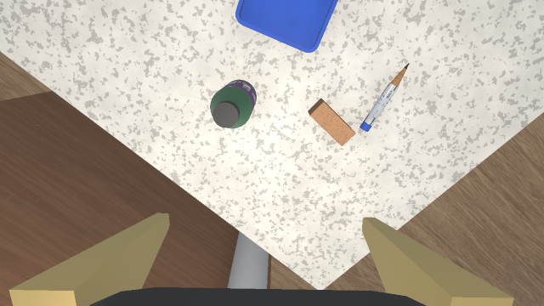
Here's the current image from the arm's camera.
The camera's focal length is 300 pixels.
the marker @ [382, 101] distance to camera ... 45.1 centimeters.
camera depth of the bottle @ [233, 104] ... 34.3 centimeters.
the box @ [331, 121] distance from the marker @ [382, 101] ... 8.6 centimeters.
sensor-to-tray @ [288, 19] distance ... 42.7 centimeters.
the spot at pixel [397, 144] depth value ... 48.9 centimeters.
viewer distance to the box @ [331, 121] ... 44.5 centimeters.
